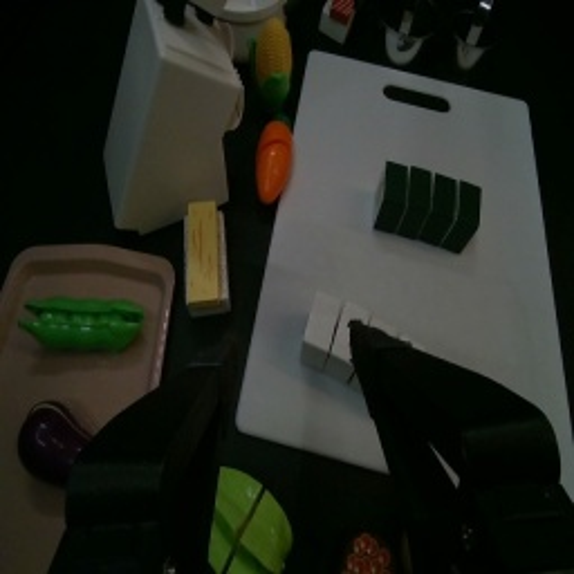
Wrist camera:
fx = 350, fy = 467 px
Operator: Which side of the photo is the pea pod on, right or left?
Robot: left
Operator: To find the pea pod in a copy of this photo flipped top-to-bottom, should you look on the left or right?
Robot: left
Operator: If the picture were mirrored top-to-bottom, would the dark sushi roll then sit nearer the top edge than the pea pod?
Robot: no
